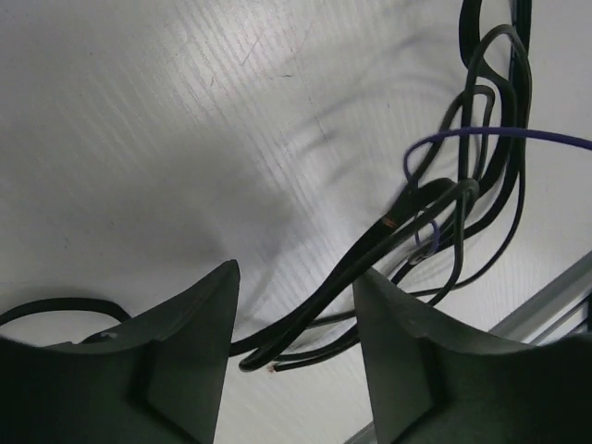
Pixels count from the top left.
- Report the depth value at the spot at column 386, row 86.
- 0.155 metres
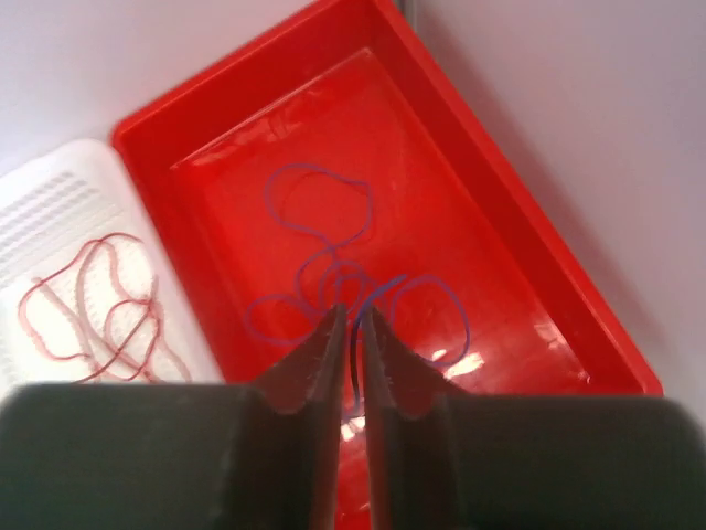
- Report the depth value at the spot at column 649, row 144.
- 0.230 metres
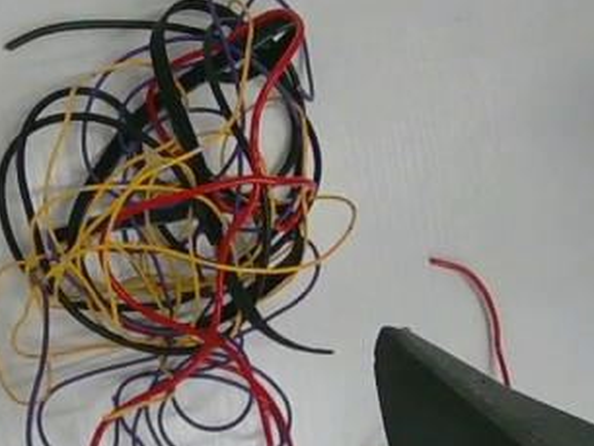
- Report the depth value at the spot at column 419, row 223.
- 0.364 metres
